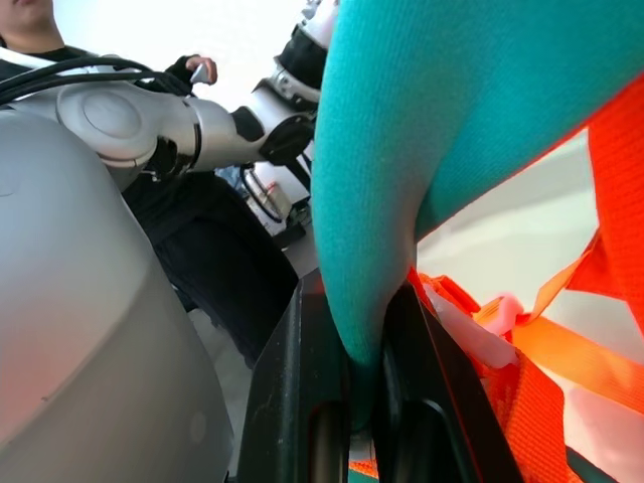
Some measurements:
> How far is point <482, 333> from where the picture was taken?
104 mm
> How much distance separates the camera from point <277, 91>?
357 mm
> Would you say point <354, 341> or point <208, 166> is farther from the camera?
point <208, 166>
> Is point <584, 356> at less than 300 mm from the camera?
yes
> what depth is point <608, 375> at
185 mm
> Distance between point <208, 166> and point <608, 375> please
315 mm
